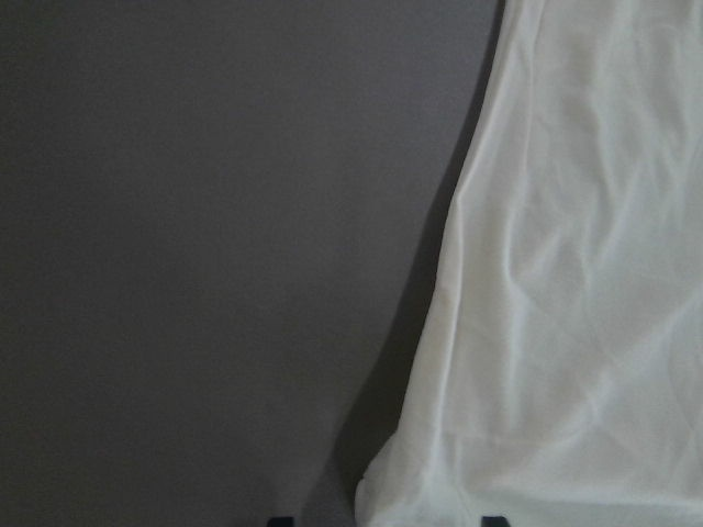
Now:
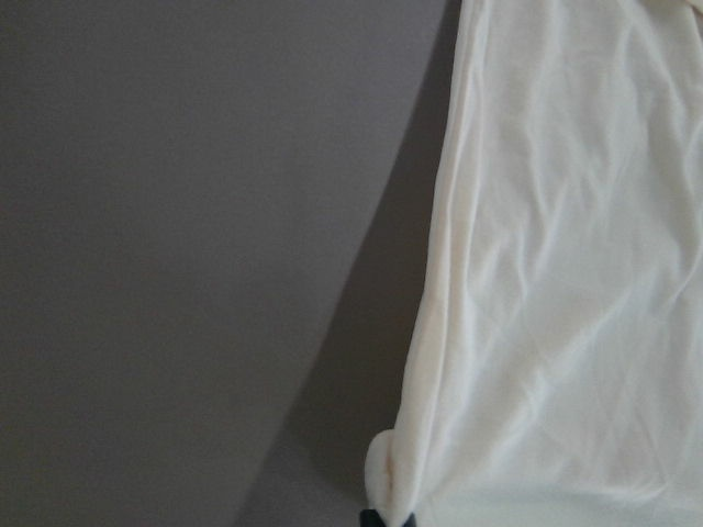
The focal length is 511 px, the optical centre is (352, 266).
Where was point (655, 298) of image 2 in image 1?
out of view
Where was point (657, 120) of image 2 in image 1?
out of view
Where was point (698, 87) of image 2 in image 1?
out of view
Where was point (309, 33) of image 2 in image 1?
out of view
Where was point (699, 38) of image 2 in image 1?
out of view
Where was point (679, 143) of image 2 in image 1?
out of view
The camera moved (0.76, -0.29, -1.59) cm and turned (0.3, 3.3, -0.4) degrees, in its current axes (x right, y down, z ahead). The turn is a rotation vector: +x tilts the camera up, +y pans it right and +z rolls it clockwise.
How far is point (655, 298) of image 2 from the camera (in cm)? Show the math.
In image 1: out of view, so can't triangulate
Depth by eye ~ 23.9 cm
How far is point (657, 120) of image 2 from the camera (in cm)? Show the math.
In image 1: out of view, so can't triangulate
Depth by eye ~ 24.3 cm
